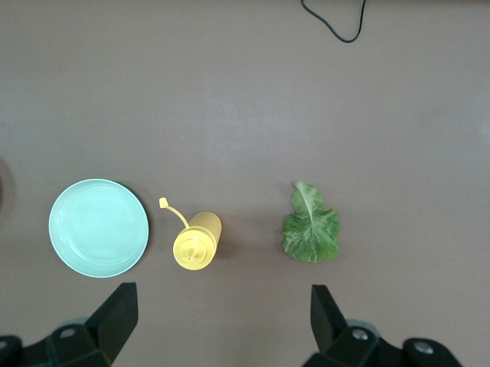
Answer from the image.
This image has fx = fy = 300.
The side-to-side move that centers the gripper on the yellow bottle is 61 mm left.
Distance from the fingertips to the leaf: 439 mm.
